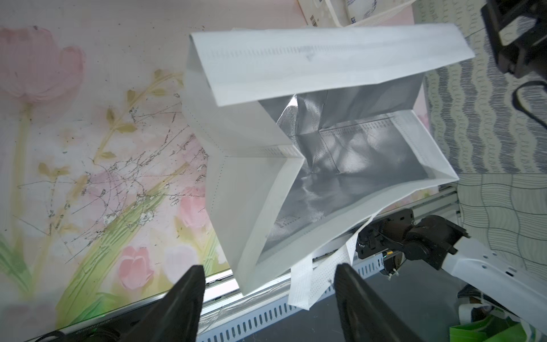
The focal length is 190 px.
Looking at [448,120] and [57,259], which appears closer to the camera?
[57,259]

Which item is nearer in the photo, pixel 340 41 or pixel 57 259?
pixel 340 41

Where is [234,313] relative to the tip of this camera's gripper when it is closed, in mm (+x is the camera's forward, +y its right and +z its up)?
(271, -68, -212)

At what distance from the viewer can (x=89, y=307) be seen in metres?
0.300

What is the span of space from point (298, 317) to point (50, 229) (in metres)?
0.463

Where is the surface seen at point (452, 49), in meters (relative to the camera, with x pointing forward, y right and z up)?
(0.152, 0.145, 0.087)

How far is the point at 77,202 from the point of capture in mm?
299

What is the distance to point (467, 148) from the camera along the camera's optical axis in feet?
1.849

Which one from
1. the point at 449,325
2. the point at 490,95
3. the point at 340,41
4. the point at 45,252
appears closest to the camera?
the point at 340,41

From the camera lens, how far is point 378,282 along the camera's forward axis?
1.586 ft

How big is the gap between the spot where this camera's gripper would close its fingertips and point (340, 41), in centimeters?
13.0

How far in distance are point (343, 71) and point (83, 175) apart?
1.286 feet

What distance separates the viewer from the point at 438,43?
0.149 meters

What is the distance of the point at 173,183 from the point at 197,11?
30.8 centimetres

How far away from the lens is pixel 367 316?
0.225 ft

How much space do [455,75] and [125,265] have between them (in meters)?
0.914

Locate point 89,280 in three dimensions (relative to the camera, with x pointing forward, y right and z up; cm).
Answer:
(30.1, -28.3, -16.8)

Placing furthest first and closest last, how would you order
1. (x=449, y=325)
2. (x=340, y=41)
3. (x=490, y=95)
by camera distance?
(x=449, y=325), (x=490, y=95), (x=340, y=41)

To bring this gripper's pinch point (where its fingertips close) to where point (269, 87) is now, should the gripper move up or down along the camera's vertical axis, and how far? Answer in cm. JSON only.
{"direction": "up", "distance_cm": 8.5}

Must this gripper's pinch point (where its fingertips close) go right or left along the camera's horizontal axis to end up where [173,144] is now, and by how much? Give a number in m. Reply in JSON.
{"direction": "left", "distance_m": 0.174}

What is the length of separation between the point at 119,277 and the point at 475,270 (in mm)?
590

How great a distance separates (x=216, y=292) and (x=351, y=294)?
0.354 meters

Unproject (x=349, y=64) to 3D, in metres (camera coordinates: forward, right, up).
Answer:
(0.114, 0.048, 0.057)

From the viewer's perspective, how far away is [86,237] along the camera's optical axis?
0.989ft

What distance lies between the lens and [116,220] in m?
0.315

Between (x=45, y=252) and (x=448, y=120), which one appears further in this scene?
(x=448, y=120)

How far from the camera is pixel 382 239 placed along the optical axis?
47.1cm
